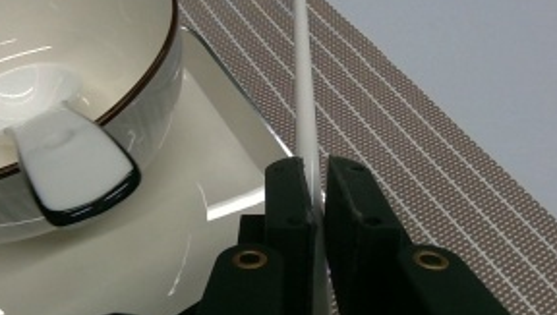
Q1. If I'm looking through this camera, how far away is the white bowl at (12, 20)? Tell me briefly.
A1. Roughly 159 mm.

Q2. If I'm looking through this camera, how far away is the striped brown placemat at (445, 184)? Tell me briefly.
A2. Roughly 175 mm.

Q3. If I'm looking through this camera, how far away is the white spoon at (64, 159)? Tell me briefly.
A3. Roughly 77 mm.

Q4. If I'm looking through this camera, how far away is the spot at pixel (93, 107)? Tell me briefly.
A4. Roughly 162 mm.

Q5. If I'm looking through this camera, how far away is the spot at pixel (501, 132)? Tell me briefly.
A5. Roughly 195 mm.

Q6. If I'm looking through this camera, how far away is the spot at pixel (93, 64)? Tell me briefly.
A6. Roughly 164 mm.

